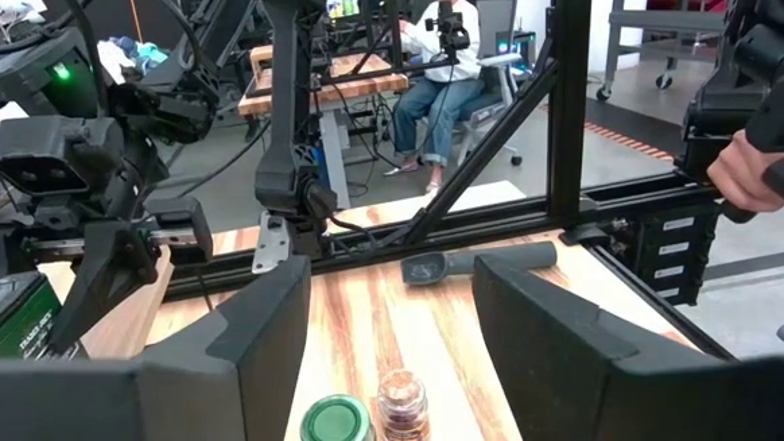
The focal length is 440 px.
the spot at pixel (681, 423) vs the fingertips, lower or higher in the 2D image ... lower
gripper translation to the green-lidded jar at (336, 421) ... left: 25 millimetres, then down: 171 millimetres, then forward: 116 millimetres
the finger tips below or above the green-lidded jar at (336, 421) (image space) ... above
